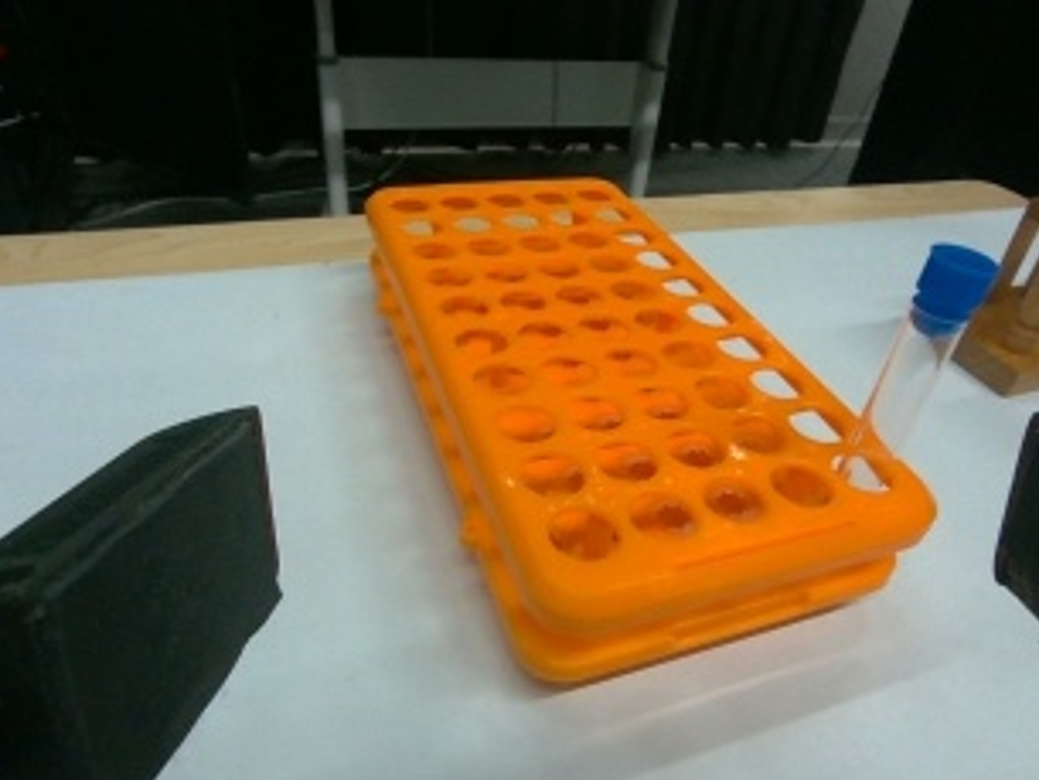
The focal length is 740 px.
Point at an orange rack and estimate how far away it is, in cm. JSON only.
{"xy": [669, 526], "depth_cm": 20.0}
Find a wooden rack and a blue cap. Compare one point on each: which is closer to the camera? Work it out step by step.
Wooden rack: at (1033, 349), depth ≈ 35.6 cm
Blue cap: at (958, 274), depth ≈ 17.5 cm
Compare the depths: 17.5 < 35.6
Closer to the camera: blue cap
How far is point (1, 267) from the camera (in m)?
0.375
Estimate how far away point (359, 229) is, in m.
0.453
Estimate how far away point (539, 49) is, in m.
2.013
